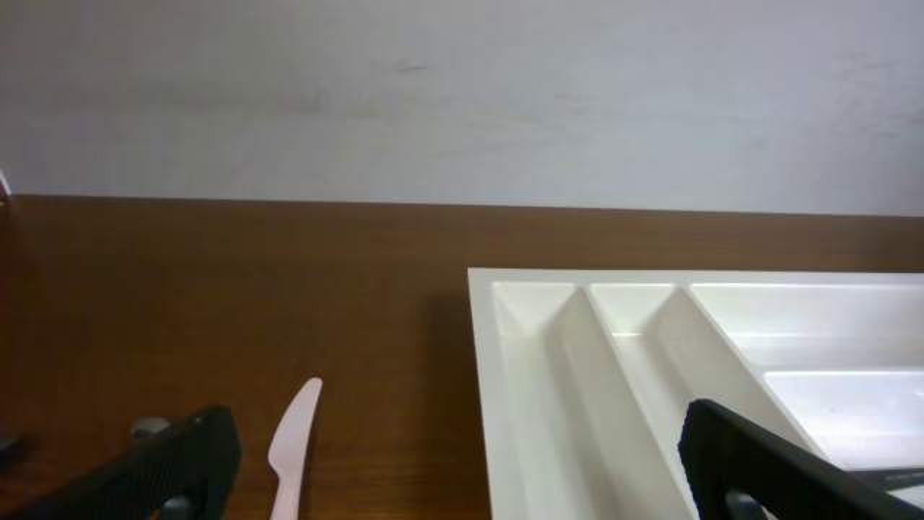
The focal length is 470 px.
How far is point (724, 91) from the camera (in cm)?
56.7
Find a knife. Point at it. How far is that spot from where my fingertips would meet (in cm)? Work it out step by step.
Where the fingertips would meet: at (459, 427), depth: about 9.5 cm
Knife: at (290, 441), depth: about 28.3 cm
Forward = object depth - fingertip depth = 28.3 - 9.5 = 18.8 cm
Right of the fingertips: about -10.4 cm
Down from the fingertips: about 7.5 cm
Straight-line distance = sqrt(forward^2 + right^2 + down^2) = sqrt(18.8^2 + (-10.4)^2 + 7.5^2) = 22.8 cm
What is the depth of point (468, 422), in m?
0.306
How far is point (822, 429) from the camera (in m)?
0.310
